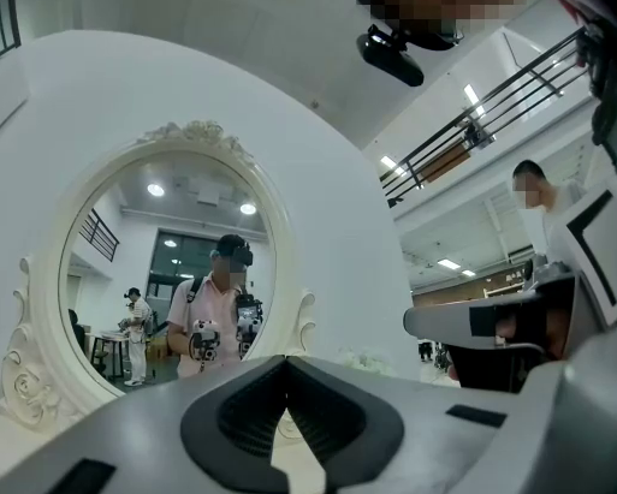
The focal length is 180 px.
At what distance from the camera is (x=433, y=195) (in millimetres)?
2568

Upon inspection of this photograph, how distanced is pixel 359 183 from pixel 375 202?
0.13 m

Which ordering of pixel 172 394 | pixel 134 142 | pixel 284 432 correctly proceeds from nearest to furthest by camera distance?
pixel 172 394 < pixel 284 432 < pixel 134 142

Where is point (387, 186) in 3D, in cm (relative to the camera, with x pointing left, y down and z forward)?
(-176.3, -134.3, 389.1)

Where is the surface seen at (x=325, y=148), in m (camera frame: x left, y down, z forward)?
(-0.087, -0.469, 0.825)

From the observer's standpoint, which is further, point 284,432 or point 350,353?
point 350,353

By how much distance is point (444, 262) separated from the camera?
14.307ft

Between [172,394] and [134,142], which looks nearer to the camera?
[172,394]

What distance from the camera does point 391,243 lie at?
83.0 cm

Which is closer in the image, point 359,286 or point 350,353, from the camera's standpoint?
point 350,353

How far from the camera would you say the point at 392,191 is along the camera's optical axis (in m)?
3.69

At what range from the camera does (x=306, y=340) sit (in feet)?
1.15

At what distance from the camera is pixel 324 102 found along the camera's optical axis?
12.878ft

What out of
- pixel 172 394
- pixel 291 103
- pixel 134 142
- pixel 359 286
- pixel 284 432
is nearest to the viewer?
pixel 172 394

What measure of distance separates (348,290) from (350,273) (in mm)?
59

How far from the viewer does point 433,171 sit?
9.801 feet

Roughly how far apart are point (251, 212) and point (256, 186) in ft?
0.23

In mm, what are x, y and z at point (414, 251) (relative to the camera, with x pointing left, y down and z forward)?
(-2441, 72, 3969)

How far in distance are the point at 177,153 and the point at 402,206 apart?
339.1cm

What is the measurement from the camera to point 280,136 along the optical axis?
0.65 m

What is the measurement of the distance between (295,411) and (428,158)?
424.6cm

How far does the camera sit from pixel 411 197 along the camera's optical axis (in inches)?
115.44

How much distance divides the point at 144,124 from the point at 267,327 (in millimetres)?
606
